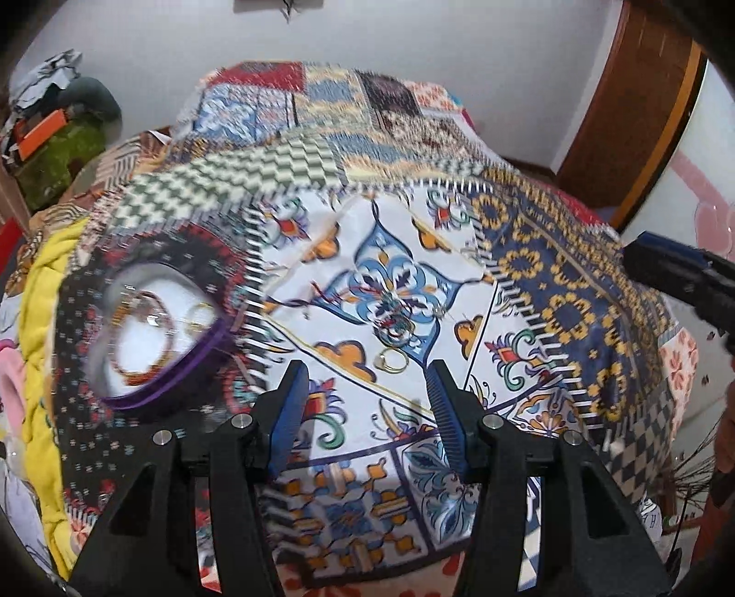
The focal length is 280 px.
between the point at x=171, y=257 and the point at x=440, y=113 which is further from camera That's the point at x=440, y=113.
between the point at x=547, y=100 and the point at x=329, y=301 which is further from camera That's the point at x=547, y=100.
between the point at x=364, y=227 and the point at x=483, y=366 which is further from camera That's the point at x=364, y=227.
Say whether the point at x=578, y=256 is located less than 40 centimetres from the camera that shot this. (Y/N) Y
